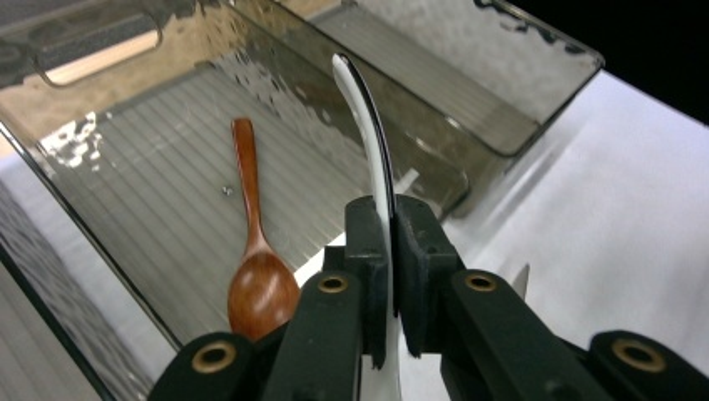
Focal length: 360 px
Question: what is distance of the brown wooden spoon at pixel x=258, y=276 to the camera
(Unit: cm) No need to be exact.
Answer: 21 cm

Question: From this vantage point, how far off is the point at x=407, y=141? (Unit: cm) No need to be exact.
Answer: 21 cm

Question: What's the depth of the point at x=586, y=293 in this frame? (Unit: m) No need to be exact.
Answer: 0.25 m

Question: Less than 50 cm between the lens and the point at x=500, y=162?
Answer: Yep

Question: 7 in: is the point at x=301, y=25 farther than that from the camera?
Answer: Yep

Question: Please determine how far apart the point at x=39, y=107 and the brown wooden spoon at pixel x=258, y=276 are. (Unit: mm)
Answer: 200 mm

